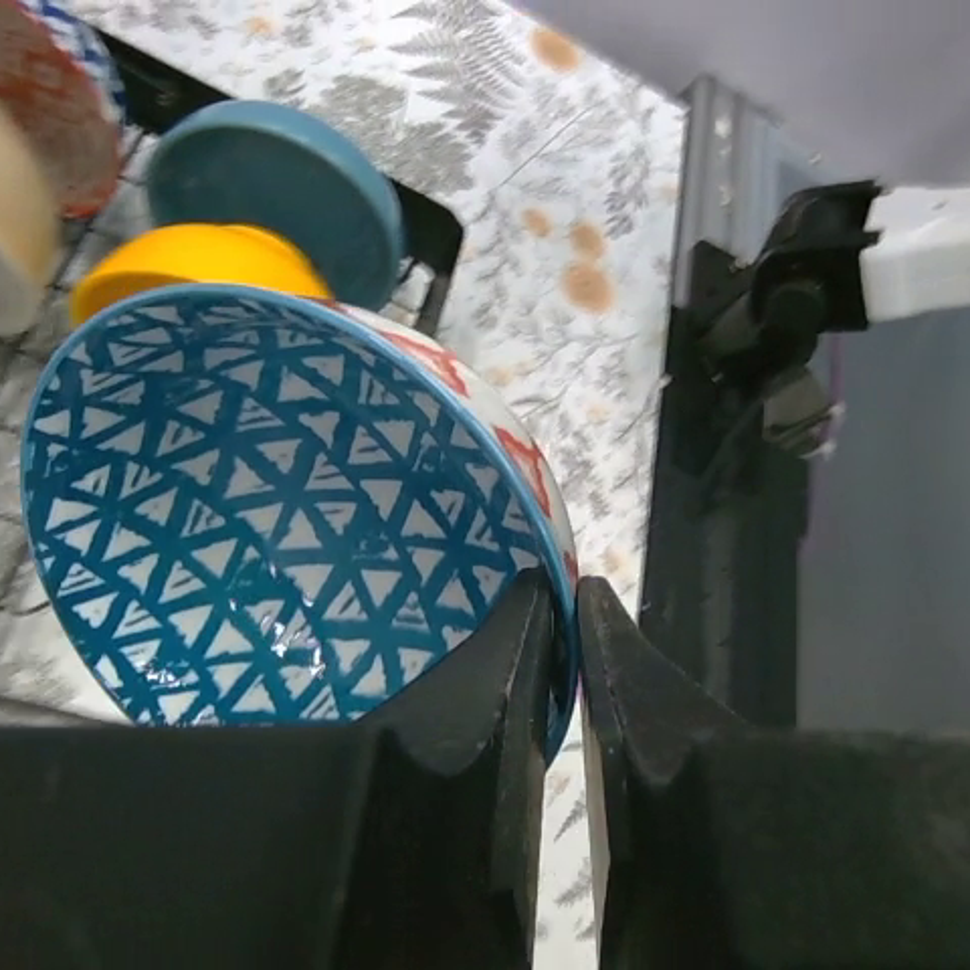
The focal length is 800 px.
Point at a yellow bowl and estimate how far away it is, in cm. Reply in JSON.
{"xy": [192, 251], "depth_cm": 29.3}
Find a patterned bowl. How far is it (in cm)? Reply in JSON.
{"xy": [283, 500], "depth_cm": 18.8}
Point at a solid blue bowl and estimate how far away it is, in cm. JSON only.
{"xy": [247, 162], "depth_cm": 33.2}
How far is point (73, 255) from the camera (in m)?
0.38
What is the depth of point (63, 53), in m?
0.30
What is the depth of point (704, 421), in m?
0.54
